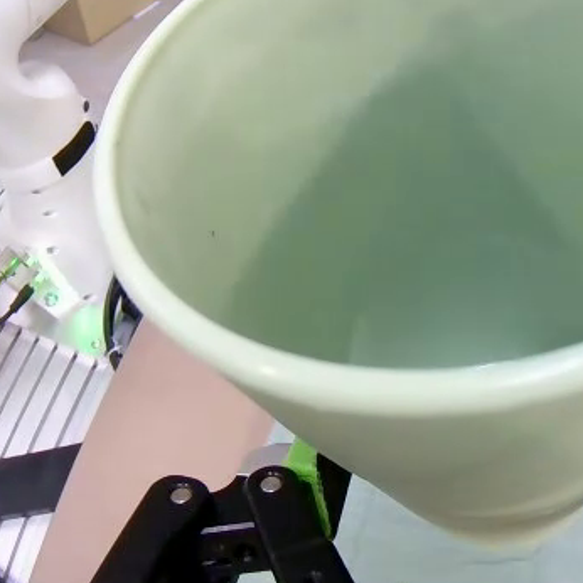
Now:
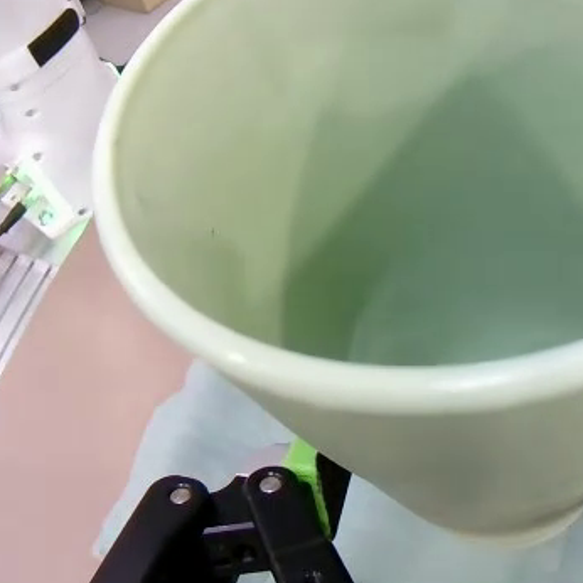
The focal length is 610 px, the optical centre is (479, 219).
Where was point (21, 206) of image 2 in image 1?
[28, 288]
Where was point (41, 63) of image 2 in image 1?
[63, 172]
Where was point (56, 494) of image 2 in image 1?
hidden
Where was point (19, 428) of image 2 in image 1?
[99, 512]
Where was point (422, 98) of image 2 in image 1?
hidden
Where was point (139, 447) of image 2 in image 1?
hidden
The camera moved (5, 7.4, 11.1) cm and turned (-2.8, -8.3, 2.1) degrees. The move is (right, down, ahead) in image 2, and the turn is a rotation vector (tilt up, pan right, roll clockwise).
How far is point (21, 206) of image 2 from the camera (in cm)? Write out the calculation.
In image 1: (28, 288)
Lens distortion: too large to triangulate
Estimated depth ≈ 47.0 cm
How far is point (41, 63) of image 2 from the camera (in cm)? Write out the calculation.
In image 1: (63, 172)
Lens distortion: too large to triangulate
Estimated depth ≈ 39.4 cm
